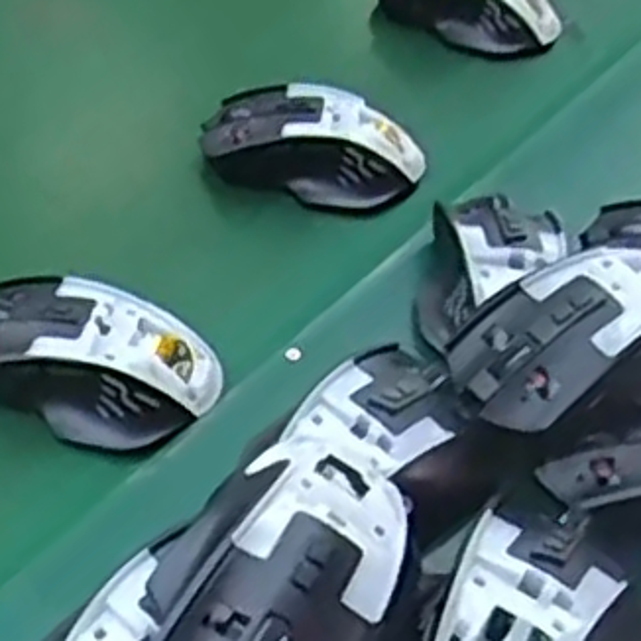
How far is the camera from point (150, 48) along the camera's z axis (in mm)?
1061

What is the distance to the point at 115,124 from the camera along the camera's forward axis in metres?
1.086

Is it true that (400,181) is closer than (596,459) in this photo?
No

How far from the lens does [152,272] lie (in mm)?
1153

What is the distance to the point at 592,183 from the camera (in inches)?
29.11

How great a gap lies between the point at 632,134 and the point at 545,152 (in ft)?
0.178

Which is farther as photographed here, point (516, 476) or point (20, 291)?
point (20, 291)

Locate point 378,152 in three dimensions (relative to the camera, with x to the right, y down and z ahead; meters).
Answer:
(0.030, -0.089, 0.635)

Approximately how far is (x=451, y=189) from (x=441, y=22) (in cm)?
11.2

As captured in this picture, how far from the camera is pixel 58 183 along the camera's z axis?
1103 millimetres

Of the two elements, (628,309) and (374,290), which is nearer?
(628,309)

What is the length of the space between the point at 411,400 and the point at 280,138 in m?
0.205

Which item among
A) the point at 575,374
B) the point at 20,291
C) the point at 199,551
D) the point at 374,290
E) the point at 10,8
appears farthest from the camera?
the point at 10,8

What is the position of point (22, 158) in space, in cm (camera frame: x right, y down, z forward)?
(-27.4, -14.9, 108.4)

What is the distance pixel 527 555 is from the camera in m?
0.418

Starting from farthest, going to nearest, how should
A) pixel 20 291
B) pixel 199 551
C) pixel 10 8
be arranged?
1. pixel 10 8
2. pixel 20 291
3. pixel 199 551

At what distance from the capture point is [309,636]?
0.372m

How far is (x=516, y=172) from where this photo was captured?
791 mm

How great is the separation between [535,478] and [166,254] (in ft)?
2.319

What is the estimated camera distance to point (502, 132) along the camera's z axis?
0.793 meters

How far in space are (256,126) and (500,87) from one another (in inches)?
8.52

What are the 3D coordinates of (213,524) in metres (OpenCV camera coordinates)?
(-0.035, 0.066, 0.388)

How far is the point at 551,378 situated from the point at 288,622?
16.2 cm
